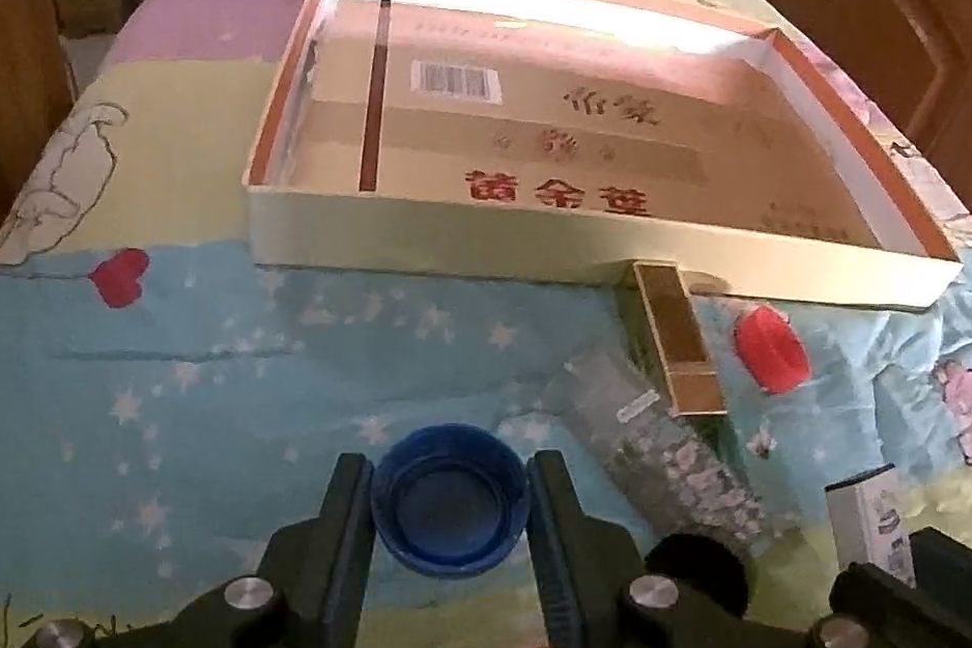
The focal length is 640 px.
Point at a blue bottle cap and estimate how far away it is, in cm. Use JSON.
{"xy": [450, 516], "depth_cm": 11.8}
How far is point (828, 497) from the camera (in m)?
0.140
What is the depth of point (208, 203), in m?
0.219
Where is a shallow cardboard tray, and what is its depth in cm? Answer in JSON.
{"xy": [461, 231], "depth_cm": 19.8}
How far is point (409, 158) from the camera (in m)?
0.247
